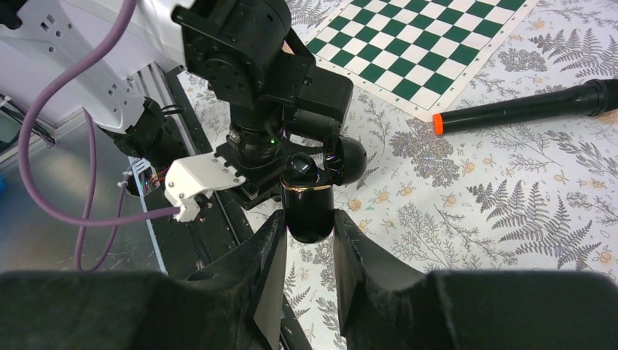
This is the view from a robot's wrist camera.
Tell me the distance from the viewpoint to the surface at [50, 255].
583 mm.
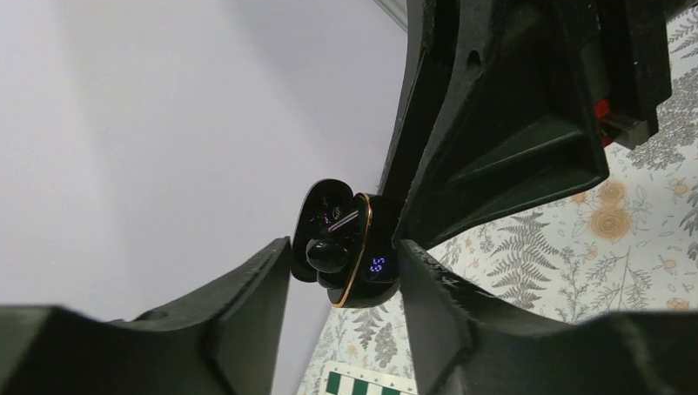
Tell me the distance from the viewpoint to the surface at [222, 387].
65 mm.
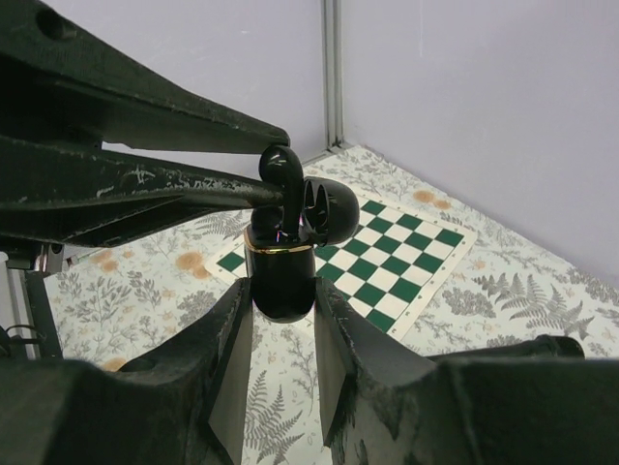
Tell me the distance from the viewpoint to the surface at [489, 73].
645 mm.
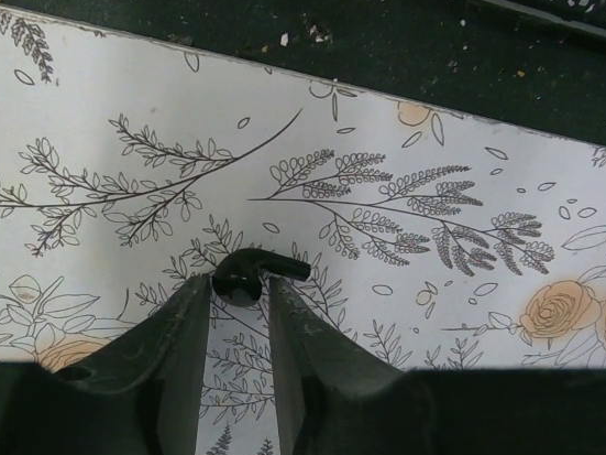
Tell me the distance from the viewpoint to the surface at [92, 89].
118 mm.
